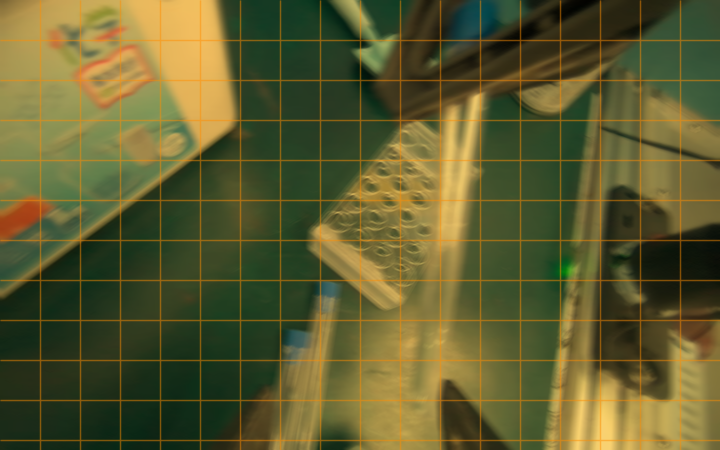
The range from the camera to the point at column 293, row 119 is 22 cm.
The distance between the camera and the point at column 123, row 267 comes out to 16 cm.
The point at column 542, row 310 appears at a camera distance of 22 cm.
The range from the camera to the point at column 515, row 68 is 7 cm.
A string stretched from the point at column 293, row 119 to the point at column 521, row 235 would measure 23 cm.
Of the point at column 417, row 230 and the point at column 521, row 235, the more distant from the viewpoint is the point at column 521, row 235.
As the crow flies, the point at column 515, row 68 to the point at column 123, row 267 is 22 cm.
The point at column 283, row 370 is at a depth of 17 cm.
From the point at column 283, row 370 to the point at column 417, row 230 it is 13 cm.
